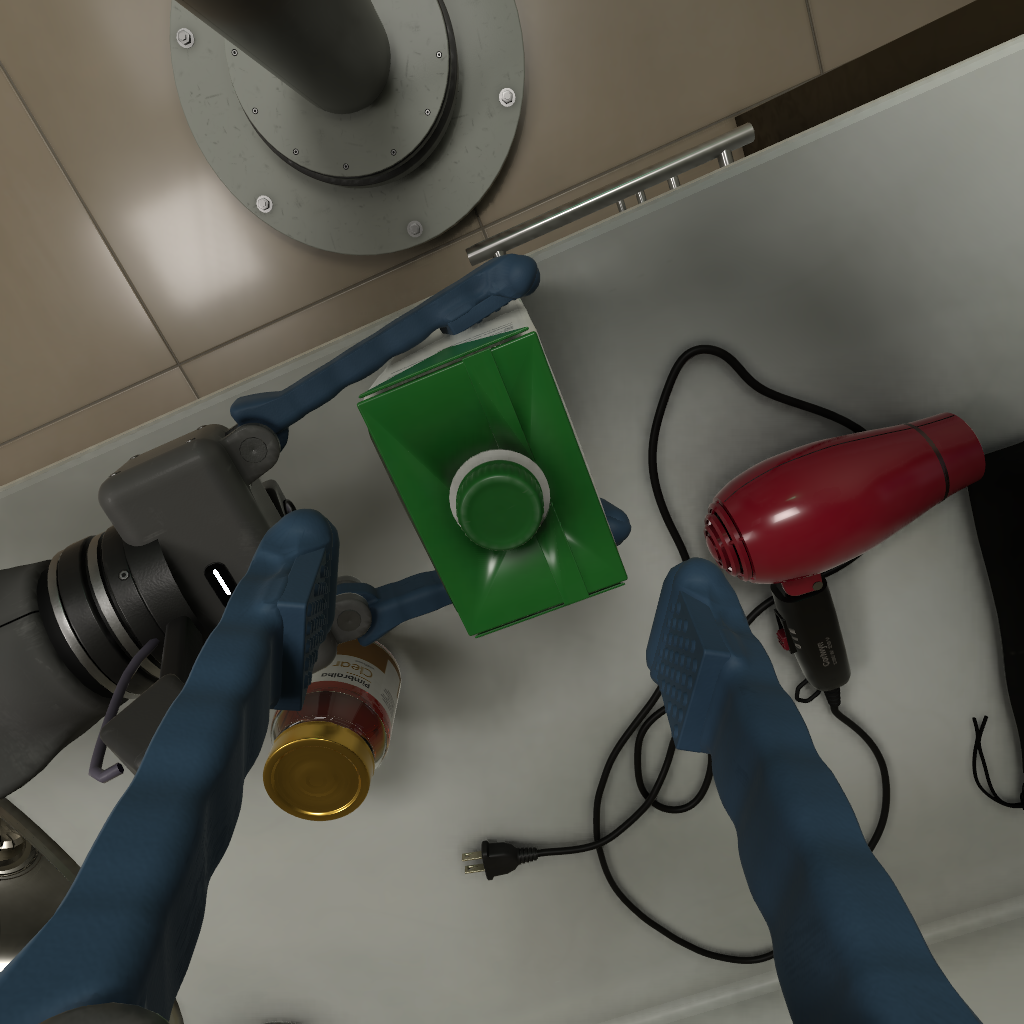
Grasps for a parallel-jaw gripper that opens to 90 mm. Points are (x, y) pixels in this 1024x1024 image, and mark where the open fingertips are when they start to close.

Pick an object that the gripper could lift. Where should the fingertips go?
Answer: [[385, 523], [612, 436]]

